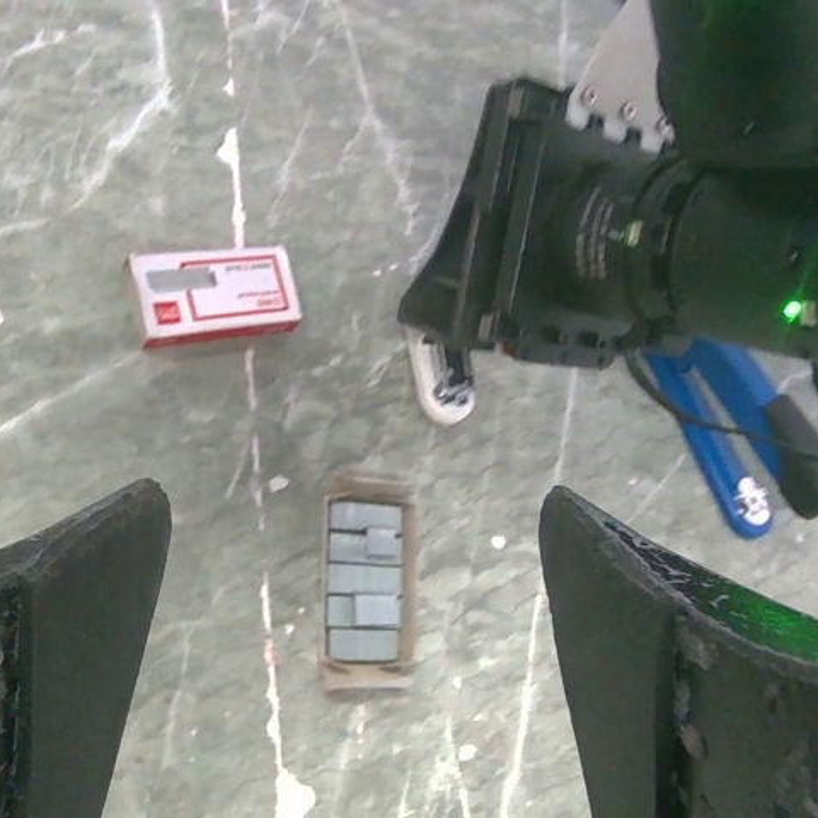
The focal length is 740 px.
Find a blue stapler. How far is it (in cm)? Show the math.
Pixel: (716, 367)
Opposite edges: (692, 454), (794, 403)
Size in the image = √((794 − 692)² + (454 − 403)²) = 114 px
Real size ≈ 6.1 cm
Depth = focal length × real size / size in the image = 740 × 6.1 / 114 = 39.6 cm
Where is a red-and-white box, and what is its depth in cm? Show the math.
Pixel: (215, 293)
Opposite edges: (139, 302), (293, 283)
Size in the image = √((293 − 139)² + (302 − 283)²) = 155 px
Real size ≈ 6.7 cm
Depth = focal length × real size / size in the image = 740 × 6.7 / 155 = 32.0 cm
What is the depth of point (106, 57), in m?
0.341
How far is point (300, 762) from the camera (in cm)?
28.6
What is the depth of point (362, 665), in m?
0.306
